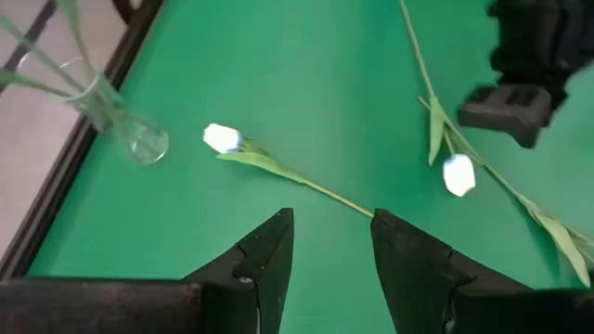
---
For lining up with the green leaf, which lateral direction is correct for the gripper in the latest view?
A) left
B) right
B) right
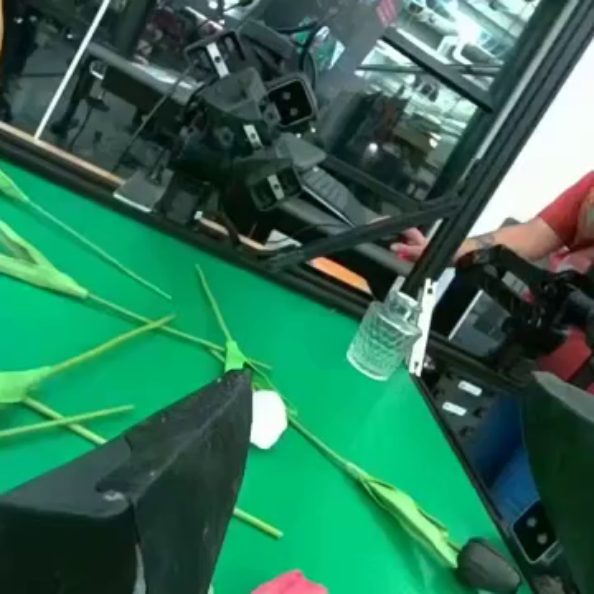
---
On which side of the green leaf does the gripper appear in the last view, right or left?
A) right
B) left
A) right
